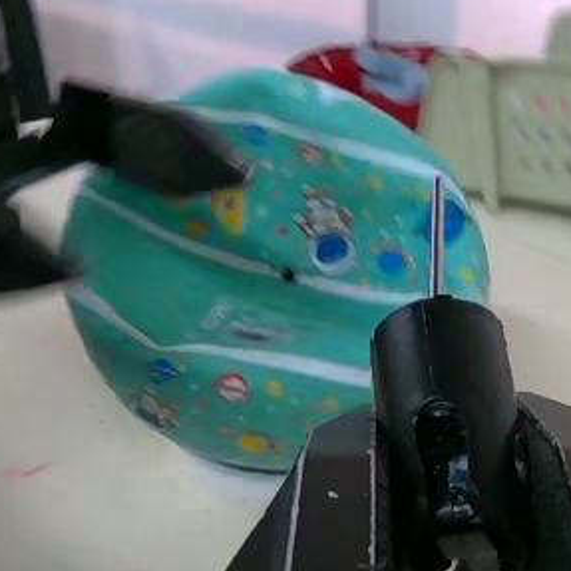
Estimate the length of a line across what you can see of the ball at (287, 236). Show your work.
Actual size ≈ 15.3 cm
Edge pixels: (111, 387), (411, 132)
Size in pixels = √((411 - 111)² + (387 - 132)²) = 394 px
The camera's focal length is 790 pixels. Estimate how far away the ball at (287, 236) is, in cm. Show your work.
Distance = focal length · actual size / size in pixels = 790 · 15.3 / 394 = 30.7 cm
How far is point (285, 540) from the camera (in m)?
0.069
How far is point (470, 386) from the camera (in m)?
0.090
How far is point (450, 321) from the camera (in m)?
0.099
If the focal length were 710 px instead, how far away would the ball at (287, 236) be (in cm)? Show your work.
Distance = focal length · actual size / size in pixels = 710 · 15.3 / 394 = 27.6 cm
